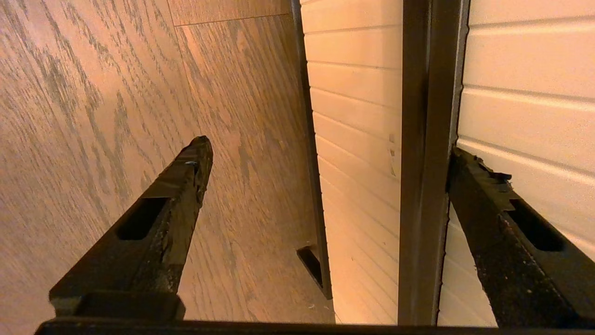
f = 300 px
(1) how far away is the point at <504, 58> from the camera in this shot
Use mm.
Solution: That's 104 mm.
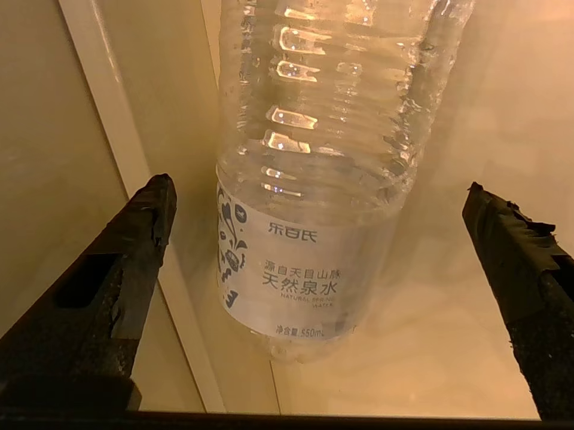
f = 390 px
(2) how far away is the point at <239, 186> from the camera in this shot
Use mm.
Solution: That's 133 mm.
